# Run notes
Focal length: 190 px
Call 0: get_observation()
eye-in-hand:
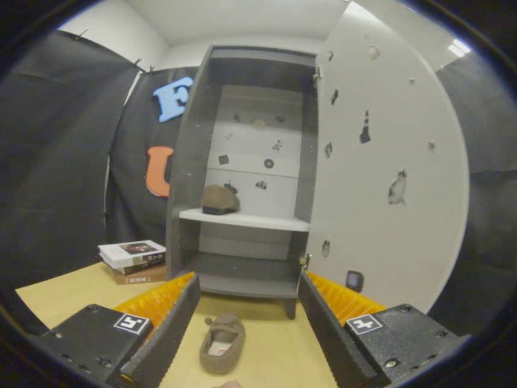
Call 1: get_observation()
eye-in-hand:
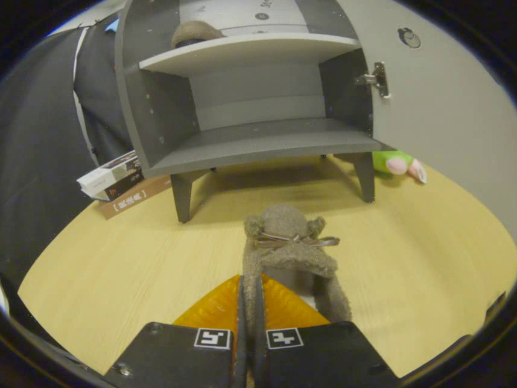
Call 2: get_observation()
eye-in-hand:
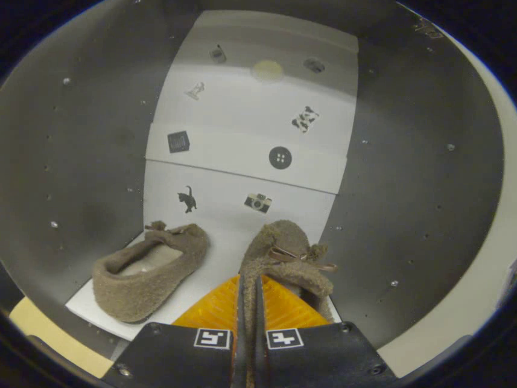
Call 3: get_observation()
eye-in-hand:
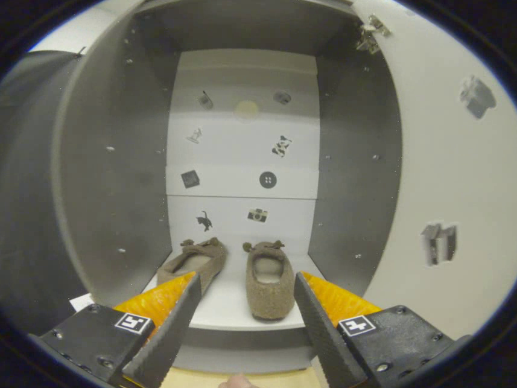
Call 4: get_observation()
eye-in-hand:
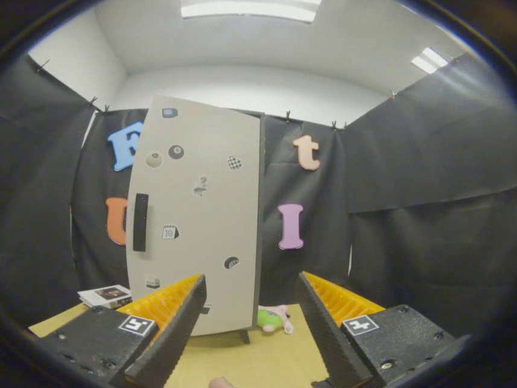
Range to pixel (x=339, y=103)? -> Pixel (x=339, y=103) appears at a camera distance of 139.1 centimetres.
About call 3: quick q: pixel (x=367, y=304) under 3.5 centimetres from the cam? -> Nope.
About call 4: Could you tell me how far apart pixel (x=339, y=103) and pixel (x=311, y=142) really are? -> The actual distance between pixel (x=339, y=103) and pixel (x=311, y=142) is close to 63.4 centimetres.
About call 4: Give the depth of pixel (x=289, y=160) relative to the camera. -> The distance between the lens and pixel (x=289, y=160) is 118.5 centimetres.
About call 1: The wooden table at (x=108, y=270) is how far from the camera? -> The estimated depth of the wooden table at (x=108, y=270) from the camera is 22.6 centimetres.
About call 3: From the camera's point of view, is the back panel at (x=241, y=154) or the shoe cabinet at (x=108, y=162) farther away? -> Of the two, the shoe cabinet at (x=108, y=162) and the back panel at (x=241, y=154), the farther is the back panel.
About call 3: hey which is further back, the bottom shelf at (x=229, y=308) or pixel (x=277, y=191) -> Seen from the camera, of the bottom shelf at (x=229, y=308) and pixel (x=277, y=191) the further one is pixel (x=277, y=191).
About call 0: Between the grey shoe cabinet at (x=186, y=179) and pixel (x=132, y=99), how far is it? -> Straight-line distance, pixel (x=132, y=99) to the grey shoe cabinet at (x=186, y=179): 98.3 centimetres.
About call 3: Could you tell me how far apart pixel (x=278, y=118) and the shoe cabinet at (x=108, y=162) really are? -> The shoe cabinet at (x=108, y=162) lies at a distance from pixel (x=278, y=118) of about 35.7 centimetres.
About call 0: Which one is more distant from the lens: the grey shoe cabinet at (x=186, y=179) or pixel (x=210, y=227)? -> Seen from the camera, of the grey shoe cabinet at (x=186, y=179) and pixel (x=210, y=227) the further one is pixel (x=210, y=227).
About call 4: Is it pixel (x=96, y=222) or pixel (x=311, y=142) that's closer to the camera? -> In the comparison between pixel (x=96, y=222) and pixel (x=311, y=142), the closer to the camera is pixel (x=96, y=222).
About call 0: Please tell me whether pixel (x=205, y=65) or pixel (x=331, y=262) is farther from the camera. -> Between pixel (x=205, y=65) and pixel (x=331, y=262), the one lying at greater depth is pixel (x=205, y=65).
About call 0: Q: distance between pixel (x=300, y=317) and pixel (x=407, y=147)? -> Measured point to point, pixel (x=300, y=317) and pixel (x=407, y=147) are 57.7 centimetres apart.
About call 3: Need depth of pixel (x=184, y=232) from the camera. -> The depth at pixel (x=184, y=232) is 43.1 centimetres.
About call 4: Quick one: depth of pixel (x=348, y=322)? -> The picture puts pixel (x=348, y=322) at a depth of 6.9 centimetres.
